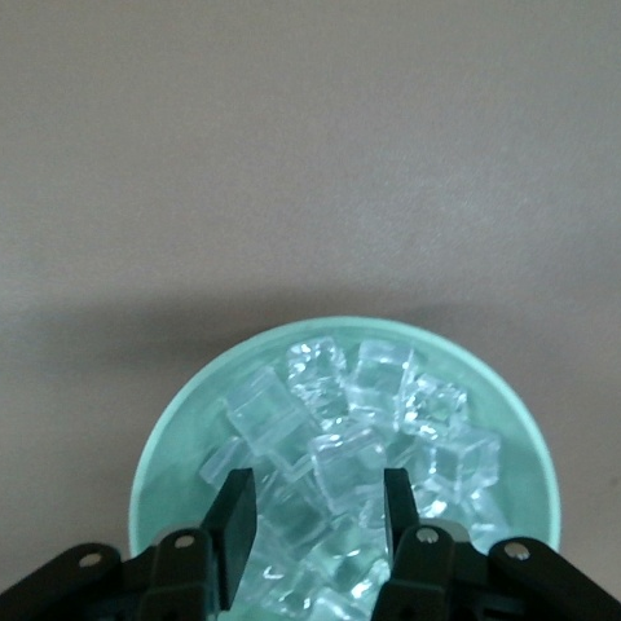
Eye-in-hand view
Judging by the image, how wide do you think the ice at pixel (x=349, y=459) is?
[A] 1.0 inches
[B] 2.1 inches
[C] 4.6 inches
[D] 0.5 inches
A

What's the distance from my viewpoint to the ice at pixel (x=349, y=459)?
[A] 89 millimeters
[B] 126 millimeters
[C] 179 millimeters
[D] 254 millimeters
C

